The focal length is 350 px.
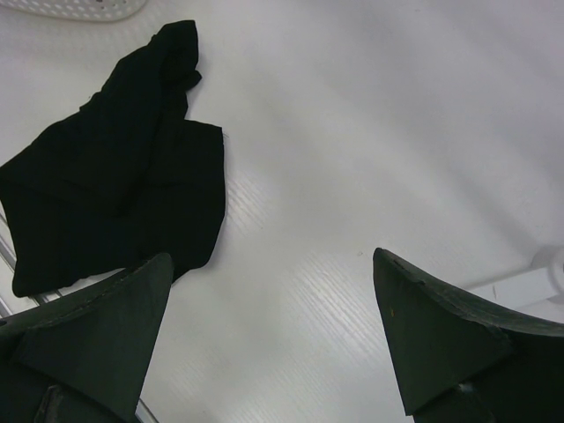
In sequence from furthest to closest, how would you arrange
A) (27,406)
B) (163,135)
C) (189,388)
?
1. (163,135)
2. (189,388)
3. (27,406)

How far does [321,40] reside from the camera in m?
0.399

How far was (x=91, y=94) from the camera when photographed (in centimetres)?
36.2

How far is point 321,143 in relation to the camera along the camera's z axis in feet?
1.213

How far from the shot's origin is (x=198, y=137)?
1.145ft

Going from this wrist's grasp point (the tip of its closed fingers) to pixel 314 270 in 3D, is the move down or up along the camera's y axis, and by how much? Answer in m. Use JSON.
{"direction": "down", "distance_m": 0.035}

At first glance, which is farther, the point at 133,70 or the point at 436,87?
the point at 436,87

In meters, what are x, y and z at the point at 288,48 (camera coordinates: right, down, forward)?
(0.005, -0.187, 0.393)

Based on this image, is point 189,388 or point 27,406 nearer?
point 27,406

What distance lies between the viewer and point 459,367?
0.077m

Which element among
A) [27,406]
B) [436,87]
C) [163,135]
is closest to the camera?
[27,406]

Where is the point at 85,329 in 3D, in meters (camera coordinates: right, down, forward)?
(-0.049, 0.028, 0.085)

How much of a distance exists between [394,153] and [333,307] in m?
0.174

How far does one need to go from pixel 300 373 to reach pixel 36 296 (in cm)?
25.2

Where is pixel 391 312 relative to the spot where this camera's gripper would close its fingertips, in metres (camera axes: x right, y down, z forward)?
(0.044, 0.016, -0.025)

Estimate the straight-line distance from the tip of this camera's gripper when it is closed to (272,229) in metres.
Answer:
0.196

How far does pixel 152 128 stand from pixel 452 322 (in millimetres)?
316

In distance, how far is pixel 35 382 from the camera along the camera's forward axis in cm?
6.8

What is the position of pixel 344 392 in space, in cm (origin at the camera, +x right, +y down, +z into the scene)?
(5.5, 16.3, 31.6)

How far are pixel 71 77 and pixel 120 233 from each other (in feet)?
0.624

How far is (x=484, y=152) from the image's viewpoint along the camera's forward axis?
0.382 m

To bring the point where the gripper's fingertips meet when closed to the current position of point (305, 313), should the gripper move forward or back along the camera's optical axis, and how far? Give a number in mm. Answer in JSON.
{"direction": "forward", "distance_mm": 180}

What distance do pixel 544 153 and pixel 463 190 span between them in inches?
4.40

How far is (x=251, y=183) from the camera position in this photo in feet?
1.161

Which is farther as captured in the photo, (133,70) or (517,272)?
(517,272)

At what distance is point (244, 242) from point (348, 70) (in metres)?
0.227

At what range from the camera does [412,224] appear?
1.171 ft
